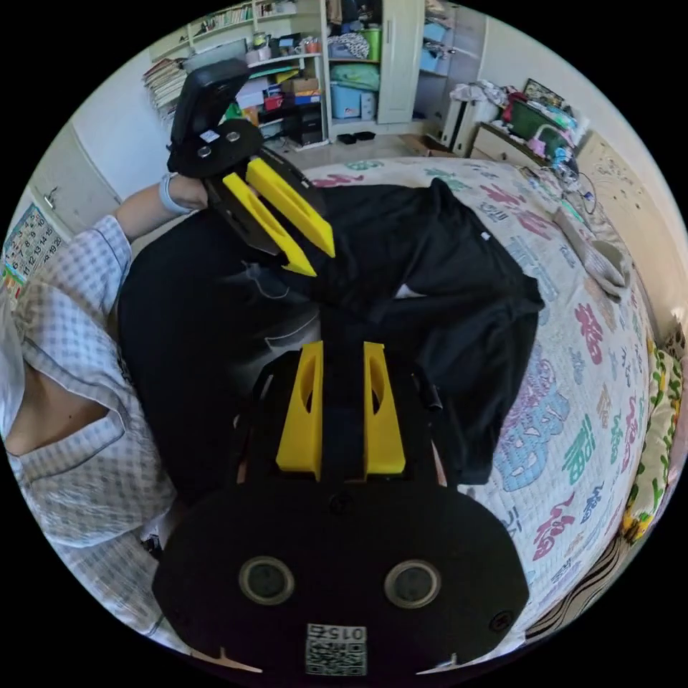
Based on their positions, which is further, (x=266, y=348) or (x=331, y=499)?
(x=266, y=348)

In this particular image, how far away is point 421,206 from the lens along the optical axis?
0.33m

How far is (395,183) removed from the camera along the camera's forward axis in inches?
14.35

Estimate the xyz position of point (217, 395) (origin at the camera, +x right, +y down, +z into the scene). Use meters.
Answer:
(-0.174, 0.064, 0.243)

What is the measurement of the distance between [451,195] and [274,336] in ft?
1.49

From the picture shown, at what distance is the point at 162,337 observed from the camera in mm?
258

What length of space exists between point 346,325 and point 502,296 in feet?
0.87

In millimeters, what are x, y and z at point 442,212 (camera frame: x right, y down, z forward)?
(200, -274, 323)

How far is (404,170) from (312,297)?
0.46 meters

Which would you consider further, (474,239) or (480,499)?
(474,239)

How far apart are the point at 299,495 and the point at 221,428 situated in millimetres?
248

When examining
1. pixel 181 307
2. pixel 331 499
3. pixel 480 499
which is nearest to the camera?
pixel 331 499

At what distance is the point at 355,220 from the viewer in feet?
1.05

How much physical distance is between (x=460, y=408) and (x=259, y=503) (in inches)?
9.76

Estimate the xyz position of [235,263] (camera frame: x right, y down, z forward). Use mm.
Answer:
(-185, -147, 300)

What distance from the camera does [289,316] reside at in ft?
0.90

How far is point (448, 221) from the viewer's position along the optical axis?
314 mm

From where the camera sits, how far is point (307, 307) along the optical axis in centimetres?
27.6

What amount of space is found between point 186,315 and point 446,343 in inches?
15.64

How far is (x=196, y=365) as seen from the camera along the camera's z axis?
9.96 inches

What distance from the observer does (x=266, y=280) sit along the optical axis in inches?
11.45

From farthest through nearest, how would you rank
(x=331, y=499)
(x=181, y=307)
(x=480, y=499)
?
(x=181, y=307), (x=480, y=499), (x=331, y=499)

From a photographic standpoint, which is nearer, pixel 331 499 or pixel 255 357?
pixel 331 499
